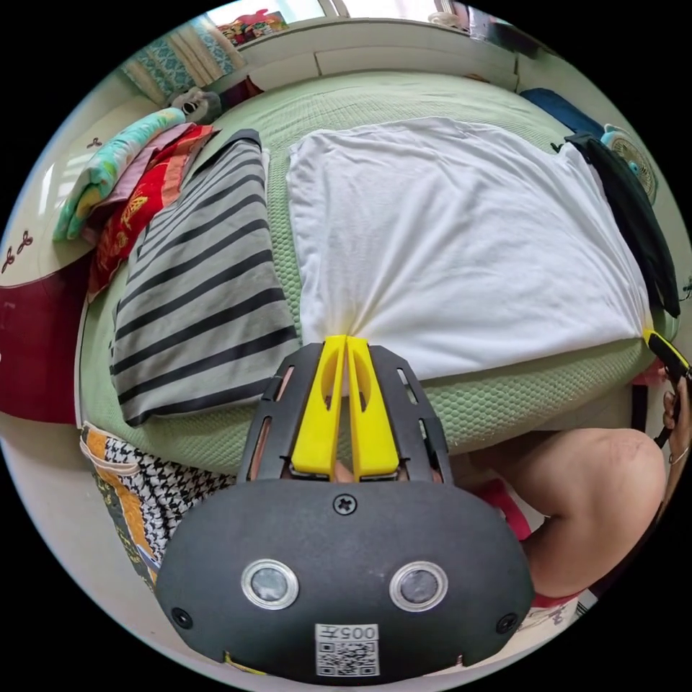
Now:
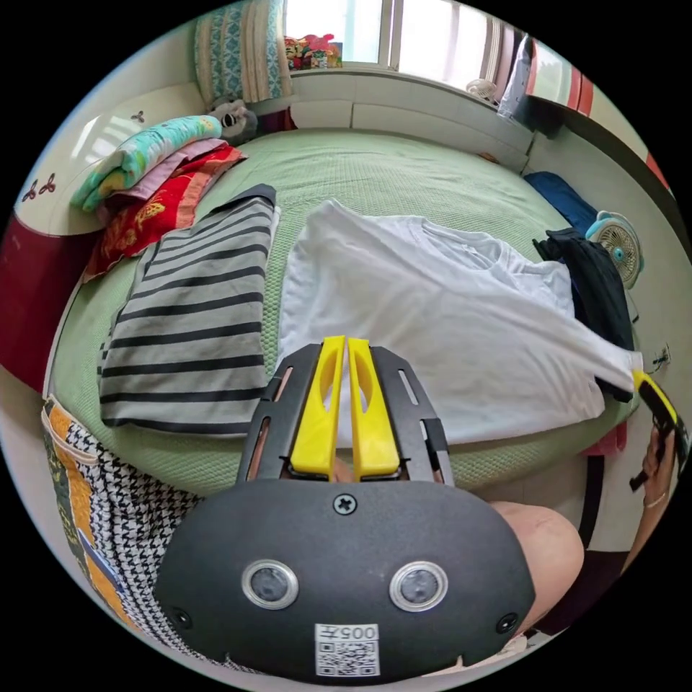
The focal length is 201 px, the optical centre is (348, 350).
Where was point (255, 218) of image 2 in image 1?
[241, 155]
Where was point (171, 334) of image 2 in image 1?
[173, 299]
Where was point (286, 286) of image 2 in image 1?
[293, 210]
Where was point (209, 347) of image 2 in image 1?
[216, 297]
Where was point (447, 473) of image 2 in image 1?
on the gripper
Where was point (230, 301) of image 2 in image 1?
[230, 239]
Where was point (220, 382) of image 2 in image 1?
[237, 335]
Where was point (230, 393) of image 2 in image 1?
[250, 344]
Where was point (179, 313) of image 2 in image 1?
[177, 274]
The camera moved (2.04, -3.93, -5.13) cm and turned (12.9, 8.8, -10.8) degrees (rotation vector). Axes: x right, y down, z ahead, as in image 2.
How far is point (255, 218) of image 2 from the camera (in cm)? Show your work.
In image 1: (241, 155)
Lens distortion: too large to triangulate
Depth by eye ≈ 26.7 cm
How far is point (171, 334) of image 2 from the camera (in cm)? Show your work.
In image 1: (173, 299)
Lens distortion: too large to triangulate
Depth by eye ≈ 21.3 cm
